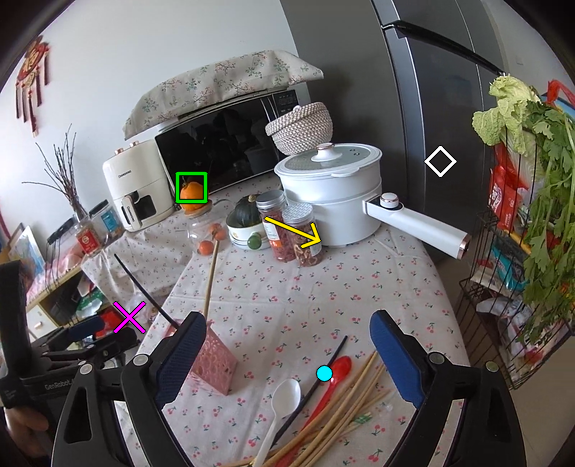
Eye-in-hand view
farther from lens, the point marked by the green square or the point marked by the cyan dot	the point marked by the green square
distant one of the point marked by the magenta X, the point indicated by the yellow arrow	the point marked by the magenta X
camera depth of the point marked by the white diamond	0.464 metres
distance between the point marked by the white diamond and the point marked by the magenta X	1.113 metres
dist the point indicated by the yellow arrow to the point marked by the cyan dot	0.249 metres
